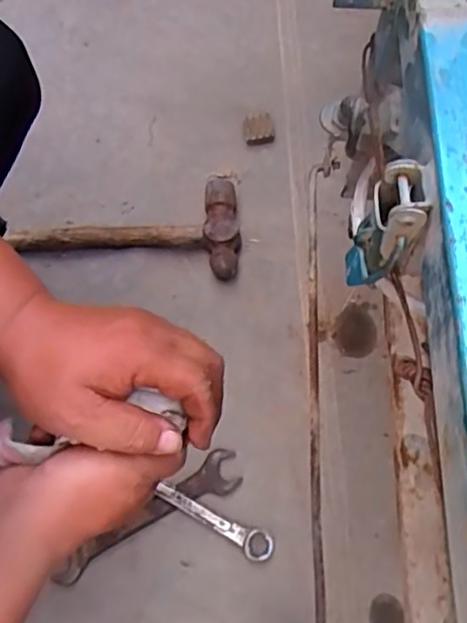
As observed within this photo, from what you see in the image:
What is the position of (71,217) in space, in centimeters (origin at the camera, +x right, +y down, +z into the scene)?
(-20.2, -12.0, 76.8)

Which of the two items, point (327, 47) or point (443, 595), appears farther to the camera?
point (327, 47)

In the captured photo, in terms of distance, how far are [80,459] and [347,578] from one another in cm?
37.5

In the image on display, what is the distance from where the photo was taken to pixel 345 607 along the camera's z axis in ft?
2.070

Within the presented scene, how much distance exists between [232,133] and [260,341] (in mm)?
289

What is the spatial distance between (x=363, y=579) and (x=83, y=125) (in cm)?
62.1

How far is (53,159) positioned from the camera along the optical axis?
78.6 centimetres

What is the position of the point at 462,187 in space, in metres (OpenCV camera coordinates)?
(0.089, -0.048, 0.232)

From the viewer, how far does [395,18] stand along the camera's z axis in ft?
1.025

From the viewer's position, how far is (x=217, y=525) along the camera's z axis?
64.2 cm

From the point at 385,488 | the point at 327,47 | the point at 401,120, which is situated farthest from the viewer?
the point at 327,47

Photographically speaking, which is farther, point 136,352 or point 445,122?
point 136,352

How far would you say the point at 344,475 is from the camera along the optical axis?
664mm

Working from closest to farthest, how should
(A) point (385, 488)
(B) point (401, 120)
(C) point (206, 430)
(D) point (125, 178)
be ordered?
1. (B) point (401, 120)
2. (C) point (206, 430)
3. (A) point (385, 488)
4. (D) point (125, 178)

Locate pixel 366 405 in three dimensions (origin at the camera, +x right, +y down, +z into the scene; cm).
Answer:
(14.2, 9.7, 67.9)

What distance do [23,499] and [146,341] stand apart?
107 mm

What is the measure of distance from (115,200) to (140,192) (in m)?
0.033

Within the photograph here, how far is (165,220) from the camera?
2.501ft

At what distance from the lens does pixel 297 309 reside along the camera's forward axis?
28.06 inches

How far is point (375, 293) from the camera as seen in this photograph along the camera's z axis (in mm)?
723

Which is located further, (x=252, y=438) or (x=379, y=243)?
(x=252, y=438)

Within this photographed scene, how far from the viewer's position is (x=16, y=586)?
13.09 inches

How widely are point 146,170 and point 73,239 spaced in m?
0.134
